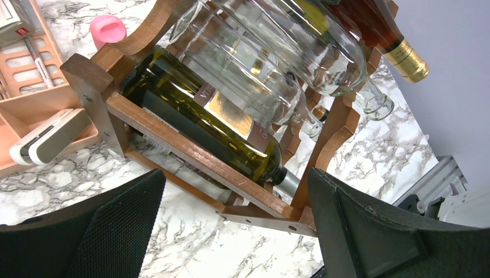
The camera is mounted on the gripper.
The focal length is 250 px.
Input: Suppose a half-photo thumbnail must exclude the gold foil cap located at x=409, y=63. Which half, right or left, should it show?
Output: left
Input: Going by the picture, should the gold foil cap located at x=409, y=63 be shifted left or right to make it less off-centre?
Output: left
